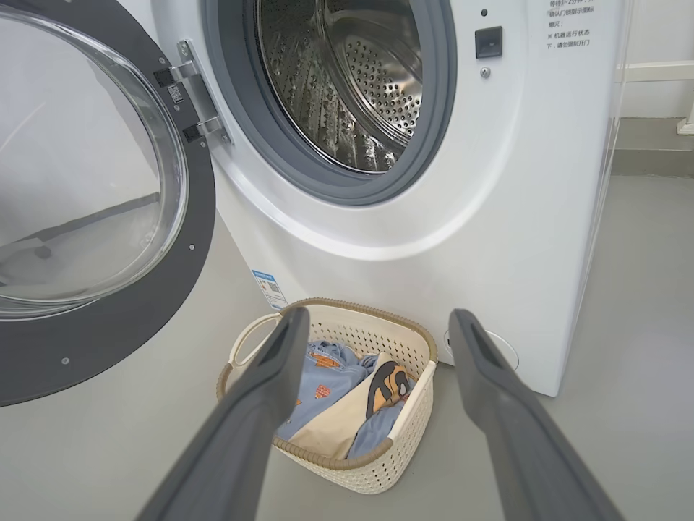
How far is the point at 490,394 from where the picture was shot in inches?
2.94

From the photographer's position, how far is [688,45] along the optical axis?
0.841 m

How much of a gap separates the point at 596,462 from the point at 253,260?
2.089 feet

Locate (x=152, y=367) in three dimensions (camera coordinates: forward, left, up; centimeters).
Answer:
(78.4, 42.2, -23.3)

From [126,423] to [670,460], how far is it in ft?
2.831

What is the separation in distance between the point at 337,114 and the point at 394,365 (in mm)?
520

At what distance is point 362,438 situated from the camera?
0.433m

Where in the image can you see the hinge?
[196, 95]

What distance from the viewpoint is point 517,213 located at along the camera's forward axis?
348mm

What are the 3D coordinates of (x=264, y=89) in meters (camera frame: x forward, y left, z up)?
(0.546, 0.119, 0.247)

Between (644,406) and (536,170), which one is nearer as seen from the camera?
(536,170)

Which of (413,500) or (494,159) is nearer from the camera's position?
(494,159)

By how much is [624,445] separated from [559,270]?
275 millimetres

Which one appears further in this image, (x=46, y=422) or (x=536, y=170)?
(x=46, y=422)

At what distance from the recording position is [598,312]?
59.6 centimetres

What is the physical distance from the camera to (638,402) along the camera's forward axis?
17.94 inches

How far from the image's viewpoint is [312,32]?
72.6 cm

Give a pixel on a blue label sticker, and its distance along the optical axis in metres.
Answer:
(268, 287), 0.749 metres

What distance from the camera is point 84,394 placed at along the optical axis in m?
0.763
